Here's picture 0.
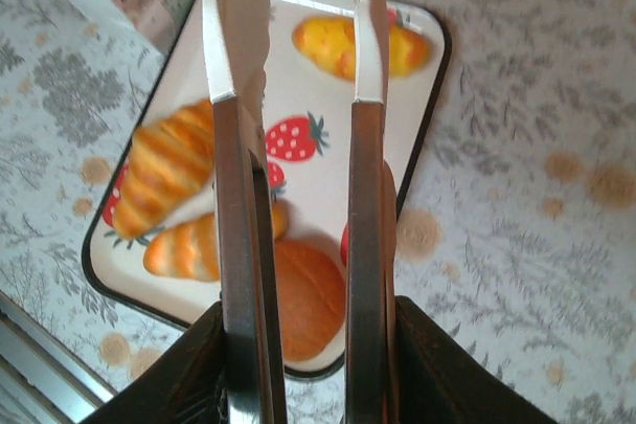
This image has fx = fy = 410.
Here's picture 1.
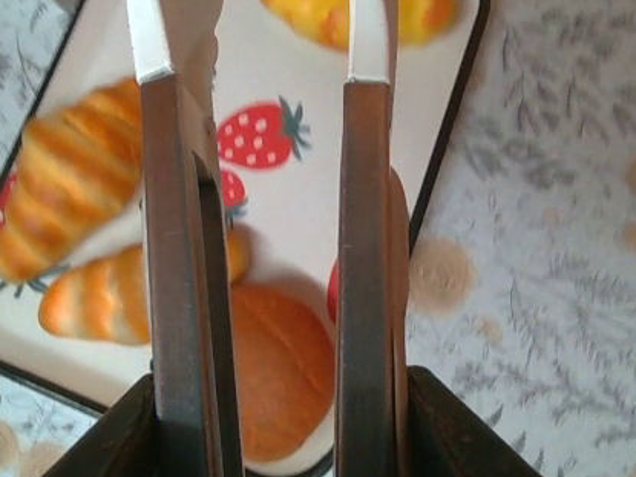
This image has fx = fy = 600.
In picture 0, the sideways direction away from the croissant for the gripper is right.
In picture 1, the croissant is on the left.
